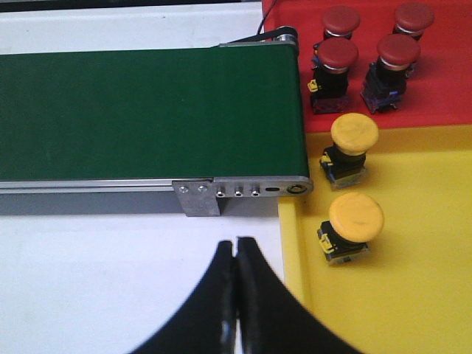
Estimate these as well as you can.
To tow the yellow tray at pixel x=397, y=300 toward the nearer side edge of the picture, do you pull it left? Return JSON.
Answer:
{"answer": "no"}
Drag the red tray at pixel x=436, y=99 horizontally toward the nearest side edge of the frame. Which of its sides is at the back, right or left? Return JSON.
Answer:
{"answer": "left"}
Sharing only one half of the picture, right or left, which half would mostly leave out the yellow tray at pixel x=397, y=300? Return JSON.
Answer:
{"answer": "left"}
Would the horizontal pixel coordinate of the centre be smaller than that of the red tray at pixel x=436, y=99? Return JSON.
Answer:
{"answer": "yes"}
